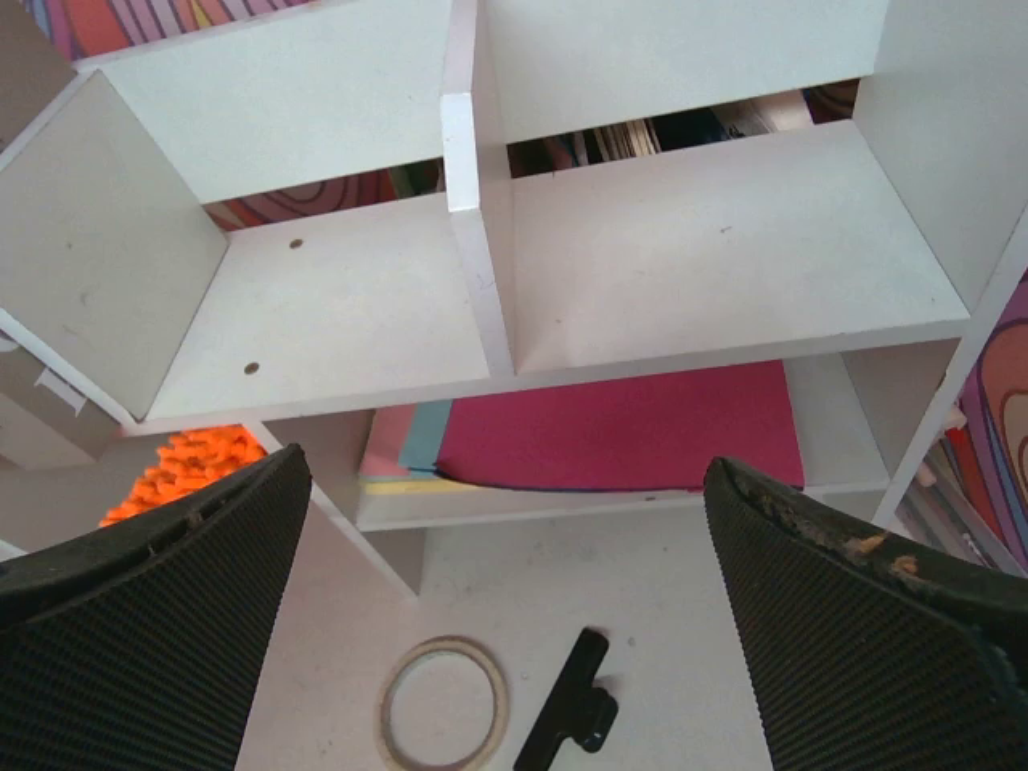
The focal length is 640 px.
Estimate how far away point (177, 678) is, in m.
0.093
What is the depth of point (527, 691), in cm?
42.9
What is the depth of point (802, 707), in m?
0.101
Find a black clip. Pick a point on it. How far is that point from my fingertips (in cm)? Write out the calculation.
Where the fingertips would meet: at (505, 466), depth ≈ 14.9 cm
Black clip: at (580, 710), depth ≈ 40.6 cm
Forward = object depth − fingertip depth = 40.6 − 14.9 = 25.7 cm
Right of the fingertips ≈ 4.6 cm
Down from the fingertips ≈ 18.7 cm
Distance = √(forward² + right² + down²) = √(25.7² + 4.6² + 18.7²) = 32.1 cm
